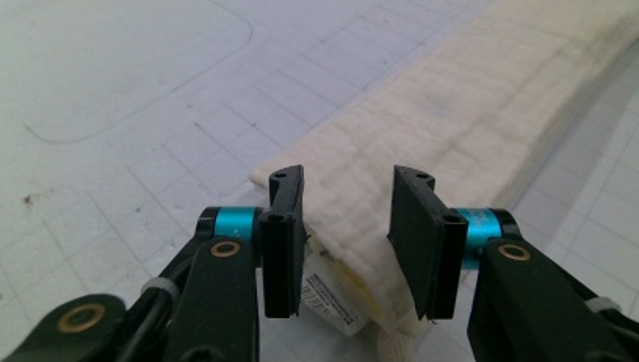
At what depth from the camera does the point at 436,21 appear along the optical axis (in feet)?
0.756

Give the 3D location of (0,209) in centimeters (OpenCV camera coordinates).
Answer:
(-14.1, 1.2, 14.8)

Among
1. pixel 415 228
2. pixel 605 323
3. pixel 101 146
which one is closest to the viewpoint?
pixel 605 323

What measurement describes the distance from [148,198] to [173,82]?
0.264 feet

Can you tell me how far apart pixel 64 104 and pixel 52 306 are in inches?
4.64

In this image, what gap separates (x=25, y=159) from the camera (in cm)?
16.4

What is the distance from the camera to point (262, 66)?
0.204m

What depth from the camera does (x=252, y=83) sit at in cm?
19.4

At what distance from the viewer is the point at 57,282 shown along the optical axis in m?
0.128

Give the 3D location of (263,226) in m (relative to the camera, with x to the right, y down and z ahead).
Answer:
(-0.012, 0.010, 0.072)

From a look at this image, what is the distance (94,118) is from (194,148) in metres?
0.063

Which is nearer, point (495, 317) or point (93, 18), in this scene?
point (495, 317)

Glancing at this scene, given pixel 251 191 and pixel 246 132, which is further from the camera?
pixel 246 132

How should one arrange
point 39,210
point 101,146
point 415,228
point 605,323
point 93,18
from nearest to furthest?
point 605,323 < point 415,228 < point 39,210 < point 101,146 < point 93,18

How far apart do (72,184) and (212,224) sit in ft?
0.384

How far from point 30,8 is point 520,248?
13.53 inches

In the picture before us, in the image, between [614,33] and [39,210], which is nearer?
[39,210]

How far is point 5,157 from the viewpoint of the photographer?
0.165 metres

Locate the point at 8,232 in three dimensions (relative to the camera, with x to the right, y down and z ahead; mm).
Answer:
(-131, 22, 141)

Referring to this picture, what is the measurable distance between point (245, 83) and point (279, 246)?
0.145 meters

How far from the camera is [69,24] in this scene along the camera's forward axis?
0.770ft

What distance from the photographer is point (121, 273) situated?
0.130 metres

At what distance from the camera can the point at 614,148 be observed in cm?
16.5
